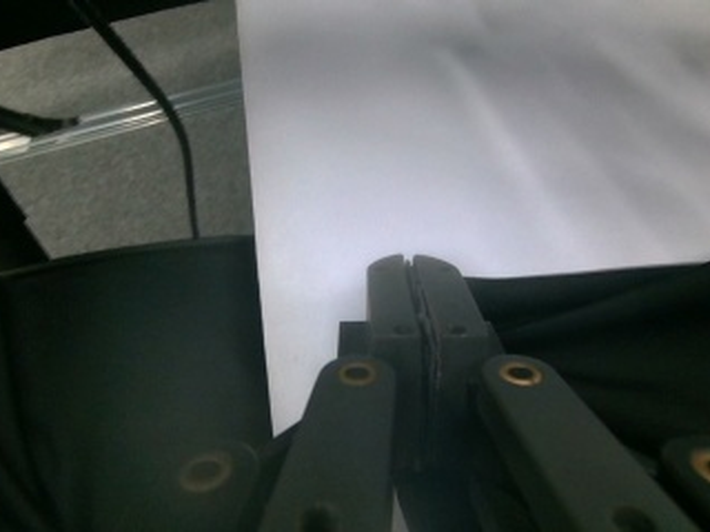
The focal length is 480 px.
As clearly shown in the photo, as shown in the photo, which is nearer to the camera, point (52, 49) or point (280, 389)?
point (280, 389)

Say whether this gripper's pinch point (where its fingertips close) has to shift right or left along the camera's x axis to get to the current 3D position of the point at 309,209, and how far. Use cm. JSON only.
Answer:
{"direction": "left", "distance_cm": 2.3}

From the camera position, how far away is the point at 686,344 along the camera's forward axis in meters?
0.098

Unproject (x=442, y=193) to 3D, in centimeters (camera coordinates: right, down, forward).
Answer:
(2.4, -2.0, 13.1)

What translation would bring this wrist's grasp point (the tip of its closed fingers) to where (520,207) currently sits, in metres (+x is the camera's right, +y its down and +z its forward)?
(0.032, -0.022, 0.014)

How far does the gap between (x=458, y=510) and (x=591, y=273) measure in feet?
0.205

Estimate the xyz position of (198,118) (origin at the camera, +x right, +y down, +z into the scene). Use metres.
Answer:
(-0.346, -0.327, 1.072)

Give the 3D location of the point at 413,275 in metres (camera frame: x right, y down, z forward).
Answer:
(0.012, 0.002, 0.099)

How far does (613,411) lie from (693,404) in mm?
15

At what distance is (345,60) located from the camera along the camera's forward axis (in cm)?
17.1

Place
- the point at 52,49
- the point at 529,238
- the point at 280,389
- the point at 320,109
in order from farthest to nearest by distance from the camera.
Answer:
the point at 52,49
the point at 320,109
the point at 529,238
the point at 280,389

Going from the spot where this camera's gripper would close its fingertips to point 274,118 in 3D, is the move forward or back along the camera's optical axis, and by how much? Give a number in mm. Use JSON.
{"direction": "forward", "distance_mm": 48}

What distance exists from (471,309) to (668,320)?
52 millimetres

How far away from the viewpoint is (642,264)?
0.371ft

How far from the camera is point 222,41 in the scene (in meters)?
1.205

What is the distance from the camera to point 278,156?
146 mm

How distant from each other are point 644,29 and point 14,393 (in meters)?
0.319

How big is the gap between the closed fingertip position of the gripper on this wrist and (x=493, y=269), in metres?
0.022

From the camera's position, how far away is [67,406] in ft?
0.795

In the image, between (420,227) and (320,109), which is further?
(320,109)

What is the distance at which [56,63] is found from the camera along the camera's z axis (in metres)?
1.244

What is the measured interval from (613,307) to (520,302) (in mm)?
20

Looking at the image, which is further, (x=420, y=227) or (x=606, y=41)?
(x=606, y=41)

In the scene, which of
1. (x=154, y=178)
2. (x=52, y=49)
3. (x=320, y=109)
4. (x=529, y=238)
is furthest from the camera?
(x=52, y=49)

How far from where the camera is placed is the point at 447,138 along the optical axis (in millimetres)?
146

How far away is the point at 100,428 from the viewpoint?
23.5 cm
